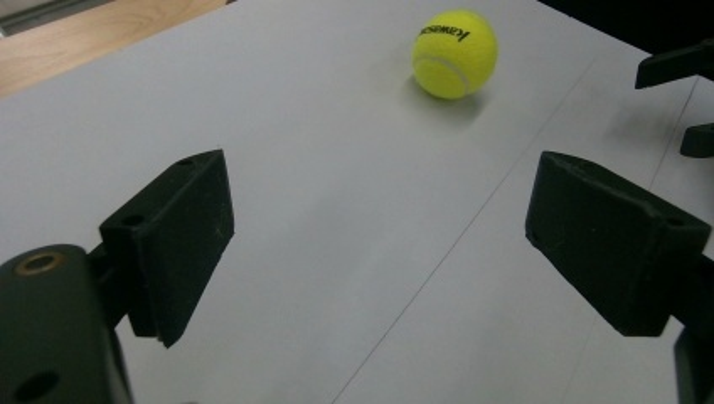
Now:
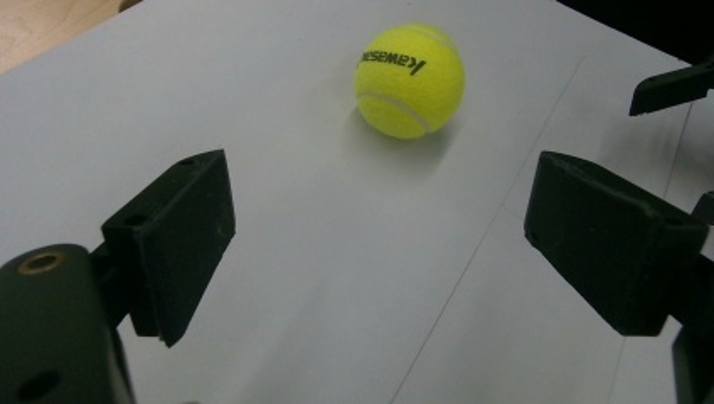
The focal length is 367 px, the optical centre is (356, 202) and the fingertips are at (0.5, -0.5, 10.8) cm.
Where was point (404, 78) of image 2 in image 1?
[453, 44]
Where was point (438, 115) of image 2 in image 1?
[477, 75]
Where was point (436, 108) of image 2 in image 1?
[476, 68]
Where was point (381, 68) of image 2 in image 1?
[436, 37]
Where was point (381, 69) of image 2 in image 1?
[436, 38]
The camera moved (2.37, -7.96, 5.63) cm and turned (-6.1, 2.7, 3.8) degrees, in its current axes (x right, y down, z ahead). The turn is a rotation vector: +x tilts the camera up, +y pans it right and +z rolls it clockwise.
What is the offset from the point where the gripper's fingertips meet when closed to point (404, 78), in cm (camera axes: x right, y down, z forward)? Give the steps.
Same point in image 1: (453, 44)
Lens distortion: small
Corrected for the turn = (453, 44) rotated by (6.1, -2.7, -3.8) degrees = (427, -9)
Shift in y = -9 - 78 = -87 px
Pixels from centre = -9 - 202 = -211 px
Depth = (focal length * move down - pixels from centre * move ahead) / shift = (367 * (-7.96) - (-211) * 5.63) / (-87) = (-2921.32 - (-1187.93)) / (-87) = -1733.39 / (-87) = 19.9 cm
Right of the camera = (x - centre x) * depth / focal length = (404 - 356) * 19.9 / 367 = 2.6 cm
Down from the camera = (y - centre y) * depth / focal length = (78 - 202) * 19.9 / 367 = -6.7 cm
Offset = (right, down, depth) - fingertips = (2.6, -6.7, 19.9) - (0.5, -0.5, 10.8) = (2.1, -6.2, 9.1) cm
Would closing now pinch that exact spot? no
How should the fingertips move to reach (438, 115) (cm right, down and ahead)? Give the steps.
Same point in image 1: (477, 75)
Lens distortion: small
Corrected for the turn = (477, 75) rotated by (6.1, -2.7, -3.8) degrees = (453, 24)
Shift in y = 24 - 115 = -91 px
Pixels from centre = 24 - 202 = -178 px
Depth = (focal length * move down - pixels from centre * move ahead) / shift = (367 * (-7.96) - (-178) * 5.63) / (-91) = (-2921.32 - (-1002.14)) / (-91) = -1919.18 / (-91) = 21.1 cm
Right of the camera = (x - centre x) * depth / focal length = (438 - 356) * 21.1 / 367 = 4.7 cm
Down from the camera = (y - centre y) * depth / focal length = (115 - 202) * 21.1 / 367 = -5.0 cm
Offset = (right, down, depth) - fingertips = (4.7, -5.0, 21.1) - (0.5, -0.5, 10.8) = (4.2, -4.5, 10.3) cm
Would closing now pinch that exact spot? no
